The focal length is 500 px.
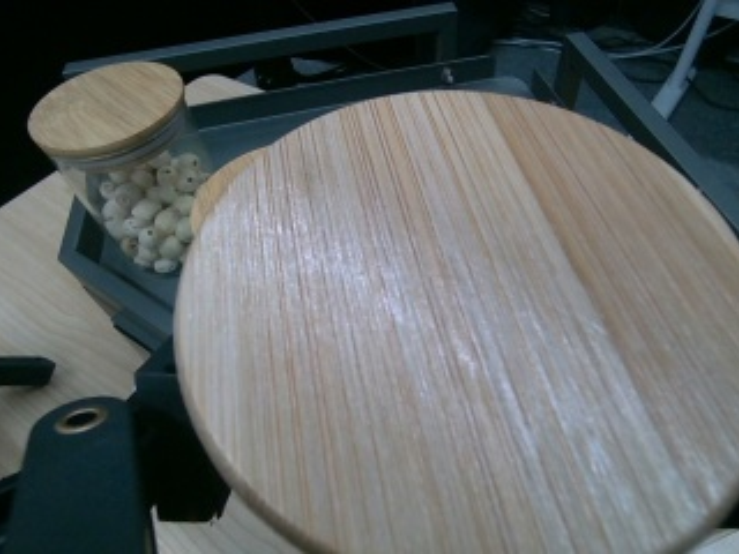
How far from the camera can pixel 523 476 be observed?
56 millimetres

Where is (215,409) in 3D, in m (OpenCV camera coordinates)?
(-0.019, 0.016, 0.062)

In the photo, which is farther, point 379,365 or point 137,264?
point 137,264

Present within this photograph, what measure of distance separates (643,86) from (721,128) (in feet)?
0.924

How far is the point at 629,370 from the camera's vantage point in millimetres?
64

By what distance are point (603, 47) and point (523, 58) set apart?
28.5cm

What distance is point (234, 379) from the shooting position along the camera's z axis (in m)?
0.065

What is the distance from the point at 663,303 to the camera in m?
0.070

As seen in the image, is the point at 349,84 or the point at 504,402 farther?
the point at 349,84

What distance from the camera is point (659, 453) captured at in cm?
5.7

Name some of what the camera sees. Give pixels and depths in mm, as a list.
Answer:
- round wooden lid (474, 312): 70 mm

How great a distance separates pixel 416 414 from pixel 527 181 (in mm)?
47

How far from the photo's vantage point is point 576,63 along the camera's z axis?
0.929 ft

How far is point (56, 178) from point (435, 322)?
1.907ft

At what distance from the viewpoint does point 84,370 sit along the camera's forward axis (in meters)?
0.384

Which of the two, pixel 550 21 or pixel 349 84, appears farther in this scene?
pixel 550 21

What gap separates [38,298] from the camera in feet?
1.421

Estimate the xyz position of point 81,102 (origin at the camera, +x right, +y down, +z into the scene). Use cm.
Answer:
(-12.5, -7.6, 22.3)
